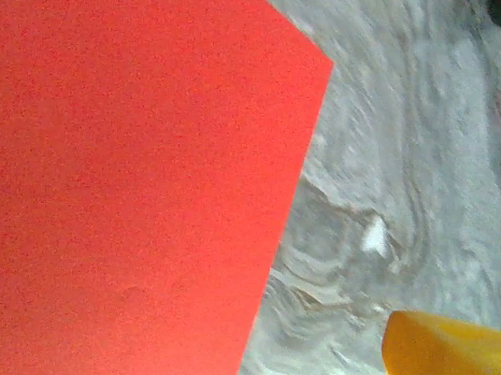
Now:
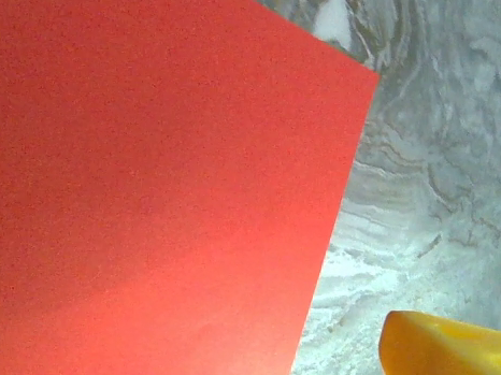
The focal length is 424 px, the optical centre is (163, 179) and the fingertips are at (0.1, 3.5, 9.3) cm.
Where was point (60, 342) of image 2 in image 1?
out of view
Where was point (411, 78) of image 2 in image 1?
[421, 273]
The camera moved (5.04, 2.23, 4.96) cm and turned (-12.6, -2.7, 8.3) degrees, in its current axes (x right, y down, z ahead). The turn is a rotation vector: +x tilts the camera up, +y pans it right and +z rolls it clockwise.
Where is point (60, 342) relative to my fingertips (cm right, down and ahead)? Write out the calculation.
Match in image 1: out of view, so can't triangulate
Depth by eye ≈ 10.8 cm
Right of the camera = (x − centre x) × depth ÷ focal length = (60 − 163) × 10.8 ÷ 424 = -2.6 cm
Down from the camera = (y − centre y) × depth ÷ focal length = (342 − 179) × 10.8 ÷ 424 = 4.2 cm
Offset = (right, down, depth) − fingertips = (-2.6, 4.2, 10.8) − (0.1, 3.5, 9.3) = (-2.7, 0.7, 1.5) cm
Would closing now pinch that exact spot? maybe
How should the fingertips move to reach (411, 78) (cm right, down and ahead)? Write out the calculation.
Match in image 1: (421, 273)
Lens distortion: small
Without the rotation = (421, 273) rotated by (12.6, 2.7, -8.3) degrees = (449, 140)
Disparity in y = 140 − 78 = 62 px
Pixels from centre = 140 − 179 = -39 px
Depth = (focal length × move down − pixels from centre × move ahead) ÷ disparity = (424 × 2.23 − (-39) × 4.96) ÷ 62 = (945.52 − (-193.44)) ÷ 62 = 1138.96 ÷ 62 = 18.4 cm
Right of the camera = (x − centre x) × depth ÷ focal length = (411 − 163) × 18.4 ÷ 424 = 10.8 cm
Down from the camera = (y − centre y) × depth ÷ focal length = (78 − 179) × 18.4 ÷ 424 = -4.4 cm
Offset = (right, down, depth) − fingertips = (10.8, -4.4, 18.4) − (0.1, 3.5, 9.3) = (10.7, -7.9, 9.1) cm
Would closing now pinch that exact spot? no
